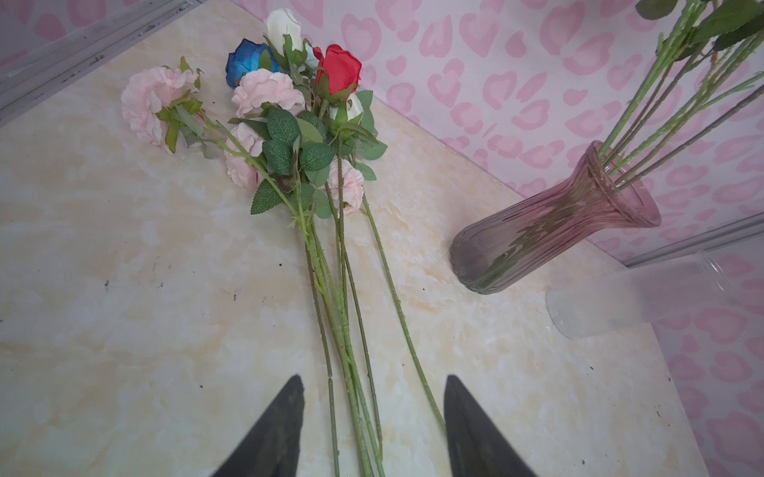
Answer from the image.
The scene depth at the stem at (396, 300) is 337 mm.
For the fingertips to be even with the pale pink flower at (264, 86), the arm must advance 245 mm.
In the photo, the pale pink flower at (264, 86) is found to the left of the gripper.
The distance from the fingertips to the vase at (507, 244) is 315 mm.
The left/right displacement of the red rose at (340, 65) relative to the tool tip is 31 mm to the left.
The off-center distance of the stem at (396, 300) from the gripper centerline is 34 mm to the right.
To be in line with the dark blue bloom at (242, 63), the fingertips should slide 156 mm to the left.
